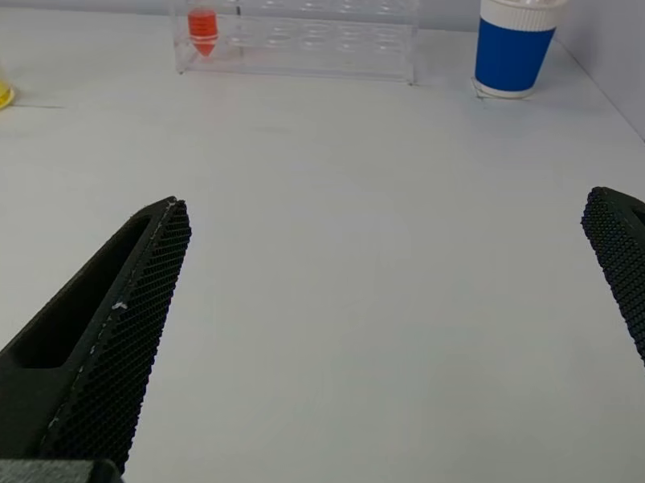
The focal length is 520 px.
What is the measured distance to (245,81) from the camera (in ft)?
1.673

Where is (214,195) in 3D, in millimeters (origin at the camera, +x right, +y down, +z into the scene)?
(-75, -32, 366)

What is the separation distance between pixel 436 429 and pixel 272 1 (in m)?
0.586

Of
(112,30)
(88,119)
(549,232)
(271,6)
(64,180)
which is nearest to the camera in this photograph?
(549,232)

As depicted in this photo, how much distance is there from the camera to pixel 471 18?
652mm

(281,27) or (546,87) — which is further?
(281,27)

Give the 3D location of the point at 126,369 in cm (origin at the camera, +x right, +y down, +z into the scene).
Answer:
(-3.4, 2.2, 9.2)

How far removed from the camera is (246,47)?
1.743 ft

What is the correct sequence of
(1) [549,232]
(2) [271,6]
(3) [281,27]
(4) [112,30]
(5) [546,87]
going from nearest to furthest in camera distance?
(1) [549,232] → (5) [546,87] → (3) [281,27] → (4) [112,30] → (2) [271,6]

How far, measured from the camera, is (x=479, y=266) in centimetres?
31.4

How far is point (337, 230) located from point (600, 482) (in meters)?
0.196

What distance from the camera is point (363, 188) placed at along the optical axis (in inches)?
14.74

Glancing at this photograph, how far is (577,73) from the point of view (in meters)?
0.552

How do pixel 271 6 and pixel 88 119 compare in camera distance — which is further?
pixel 271 6

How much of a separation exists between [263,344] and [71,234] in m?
0.151

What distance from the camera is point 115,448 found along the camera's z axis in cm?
8.8

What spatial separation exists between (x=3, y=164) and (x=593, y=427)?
415 millimetres

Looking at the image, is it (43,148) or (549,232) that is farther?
(43,148)

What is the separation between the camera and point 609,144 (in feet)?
1.422

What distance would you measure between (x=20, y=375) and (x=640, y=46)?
53.3 centimetres

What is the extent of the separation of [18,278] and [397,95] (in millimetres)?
351

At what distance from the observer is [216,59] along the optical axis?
1.735ft

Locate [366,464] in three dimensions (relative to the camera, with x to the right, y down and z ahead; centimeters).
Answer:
(1.9, 9.4, 22.0)
